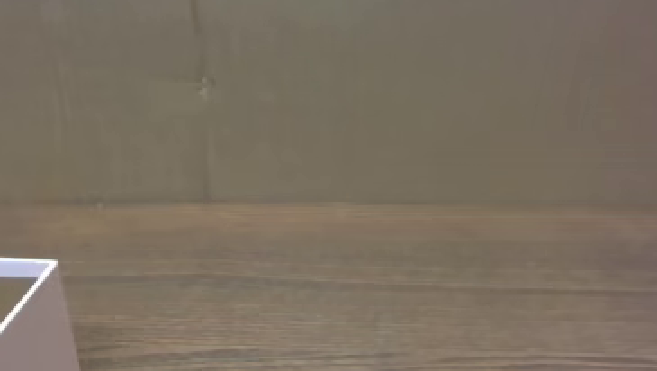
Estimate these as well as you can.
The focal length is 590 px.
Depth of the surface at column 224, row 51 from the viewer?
Close to 57.4cm.
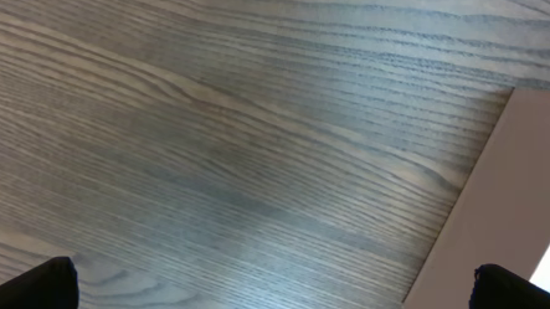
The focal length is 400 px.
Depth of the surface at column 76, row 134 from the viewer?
Close to 30.3cm.
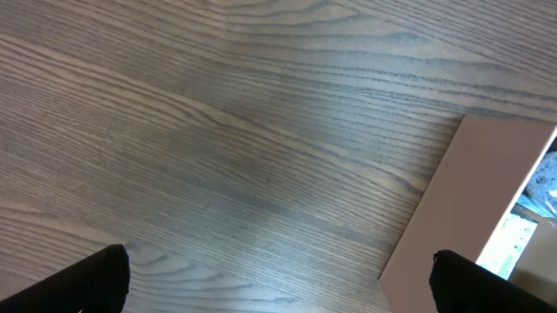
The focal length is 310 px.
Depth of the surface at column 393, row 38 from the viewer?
Close to 27.0cm.
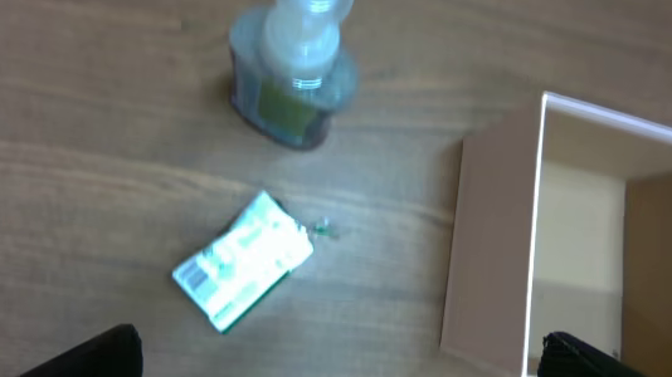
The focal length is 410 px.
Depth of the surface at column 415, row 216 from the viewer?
Close to 34.8cm.
